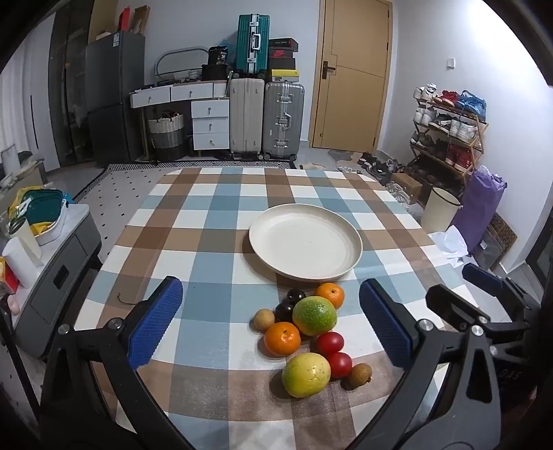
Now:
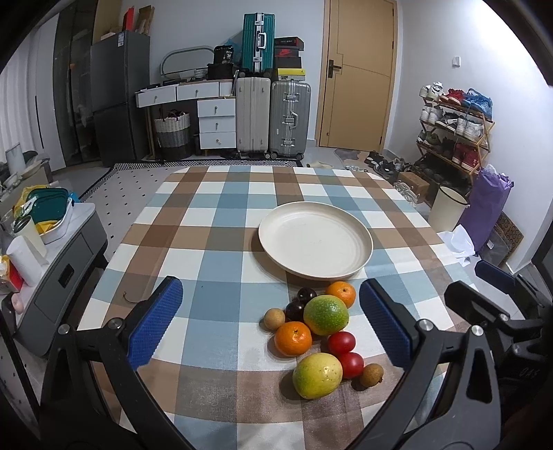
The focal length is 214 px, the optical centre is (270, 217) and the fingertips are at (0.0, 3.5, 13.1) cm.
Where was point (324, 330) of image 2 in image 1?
[312, 330]
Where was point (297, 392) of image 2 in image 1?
[286, 390]
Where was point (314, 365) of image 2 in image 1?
[302, 364]
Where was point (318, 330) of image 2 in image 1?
[307, 330]
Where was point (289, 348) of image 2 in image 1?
[278, 347]
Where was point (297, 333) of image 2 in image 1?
[286, 333]
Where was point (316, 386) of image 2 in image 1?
[304, 385]
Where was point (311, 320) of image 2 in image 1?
[300, 320]
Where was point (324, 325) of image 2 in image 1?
[313, 326]
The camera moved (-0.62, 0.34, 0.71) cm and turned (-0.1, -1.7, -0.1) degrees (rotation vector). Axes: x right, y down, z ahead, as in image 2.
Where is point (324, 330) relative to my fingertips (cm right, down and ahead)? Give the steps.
Same point in image 1: (312, 330)
Lens distortion: too large to triangulate
Estimated depth ≈ 23.8 cm
Right of the camera ≈ 6.8 cm
Down from the camera ≈ 14.4 cm
From the fingertips = (right, down, depth) - fingertips = (6.8, 14.4, 23.8) - (0.0, 3.5, 13.1) = (6.8, 10.9, 10.7) cm
Would the fingertips close on that exact spot? no
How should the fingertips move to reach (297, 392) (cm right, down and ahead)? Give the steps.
Same point in image 1: (286, 390)
Lens distortion: too large to triangulate
Estimated depth ≈ 17.9 cm
Right of the camera ≈ 3.0 cm
Down from the camera ≈ 19.7 cm
From the fingertips = (right, down, depth) - fingertips = (3.0, 19.7, 17.9) - (0.0, 3.5, 13.1) = (3.0, 16.2, 4.8) cm
Would the fingertips close on that exact spot? no
